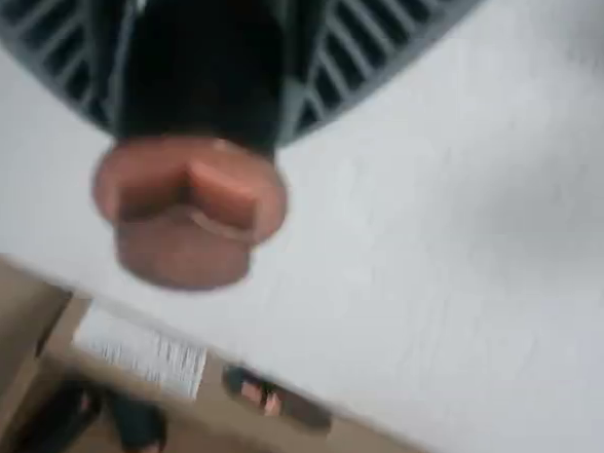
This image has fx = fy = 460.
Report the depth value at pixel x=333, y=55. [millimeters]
72
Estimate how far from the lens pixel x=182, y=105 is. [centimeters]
7.0
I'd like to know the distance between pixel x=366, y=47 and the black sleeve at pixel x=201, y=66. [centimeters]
2.5
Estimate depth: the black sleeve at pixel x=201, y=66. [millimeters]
72
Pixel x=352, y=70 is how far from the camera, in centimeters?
7.4
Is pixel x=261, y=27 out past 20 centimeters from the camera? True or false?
False
